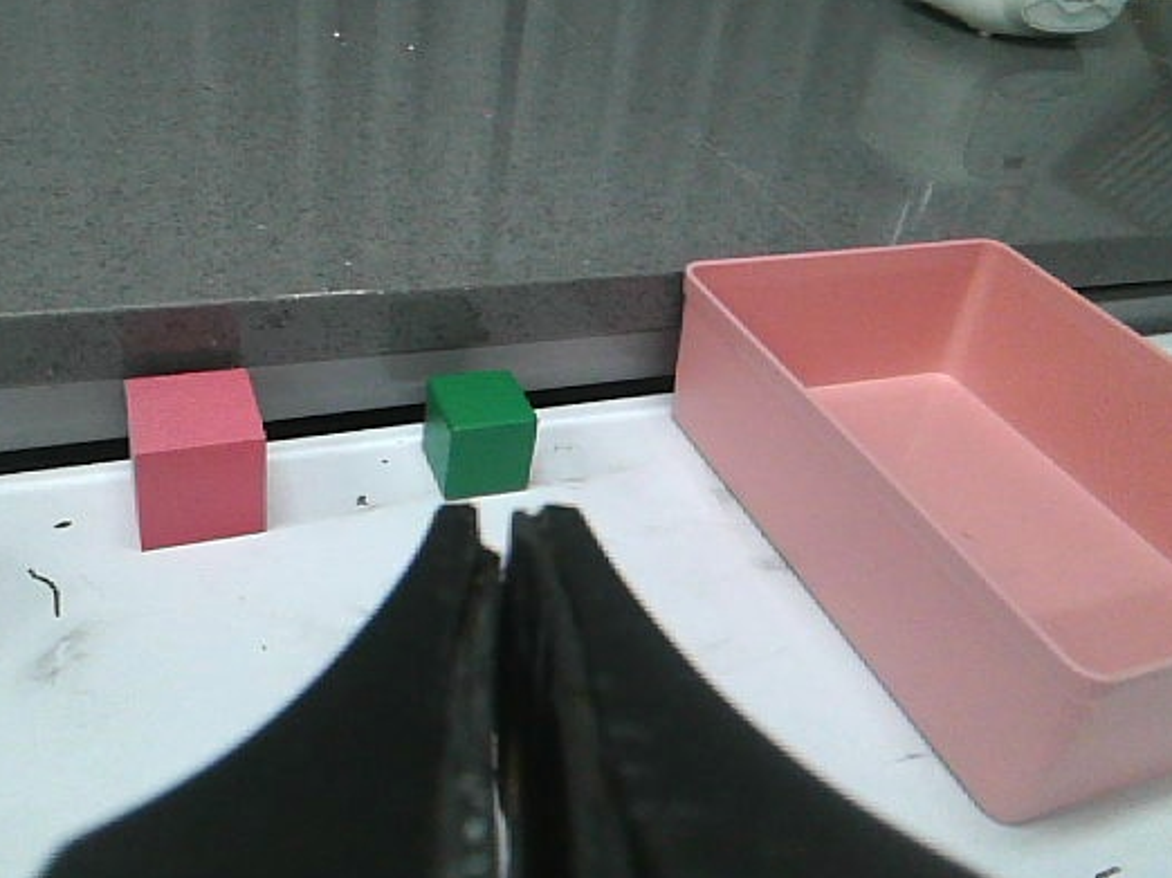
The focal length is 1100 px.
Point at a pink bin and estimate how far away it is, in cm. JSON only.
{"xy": [984, 472], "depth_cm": 67.1}
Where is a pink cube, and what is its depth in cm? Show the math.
Position in the image: (196, 427)
Edges: (190, 373), (207, 540)
Size in pixels = √((207 - 190)² + (540 - 373)²) = 168 px
Physical size ≈ 8.3 cm
Depth = focal length · physical size / size in pixels = 1100 · 8.3 / 168 = 54.3 cm
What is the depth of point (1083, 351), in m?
0.670
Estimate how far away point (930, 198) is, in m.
0.800
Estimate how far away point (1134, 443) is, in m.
0.642
